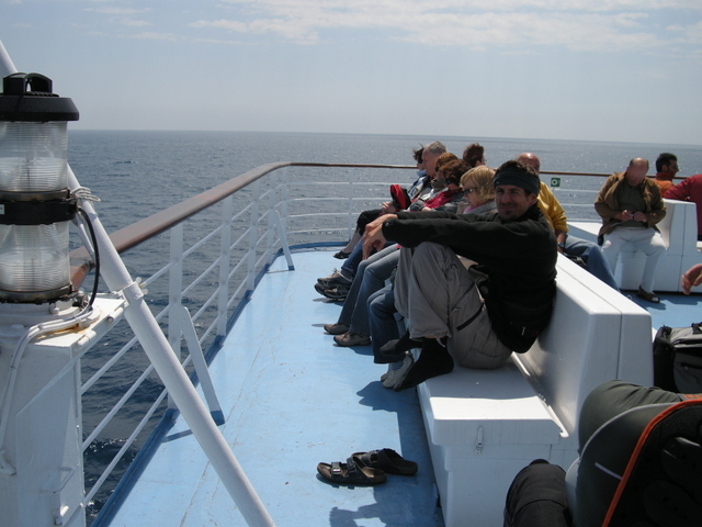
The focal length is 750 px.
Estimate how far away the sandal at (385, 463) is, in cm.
317.5
